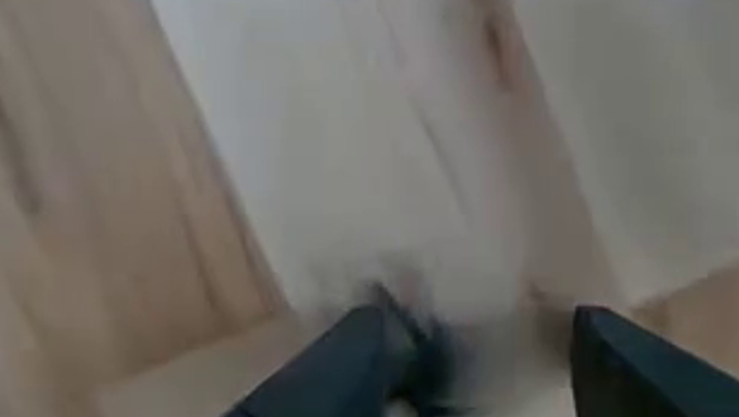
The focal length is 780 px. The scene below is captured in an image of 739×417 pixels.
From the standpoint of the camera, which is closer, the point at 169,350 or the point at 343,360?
the point at 343,360

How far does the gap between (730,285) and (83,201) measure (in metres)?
0.090

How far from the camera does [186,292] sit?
0.353 ft

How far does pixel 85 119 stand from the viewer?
10.4 centimetres

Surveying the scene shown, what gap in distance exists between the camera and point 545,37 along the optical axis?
0.104 m

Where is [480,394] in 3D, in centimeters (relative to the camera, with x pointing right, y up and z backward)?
(1.6, -2.6, -11.0)

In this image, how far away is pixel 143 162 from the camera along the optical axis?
10.5cm

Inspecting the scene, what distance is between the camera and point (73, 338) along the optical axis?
108mm

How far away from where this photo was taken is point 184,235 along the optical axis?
107mm

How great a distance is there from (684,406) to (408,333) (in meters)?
0.043

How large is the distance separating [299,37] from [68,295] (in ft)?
0.152

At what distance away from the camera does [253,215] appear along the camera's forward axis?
0.106 meters

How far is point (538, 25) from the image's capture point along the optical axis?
0.103 m

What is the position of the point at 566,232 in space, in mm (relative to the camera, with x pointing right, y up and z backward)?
(27, -3, -107)

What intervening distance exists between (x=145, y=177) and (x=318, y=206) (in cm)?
2.3

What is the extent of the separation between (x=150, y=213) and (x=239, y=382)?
2.6 cm

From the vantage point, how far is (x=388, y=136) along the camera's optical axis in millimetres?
105

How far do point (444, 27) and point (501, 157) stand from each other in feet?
0.062

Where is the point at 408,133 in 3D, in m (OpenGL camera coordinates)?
(0.005, 0.010, -0.105)
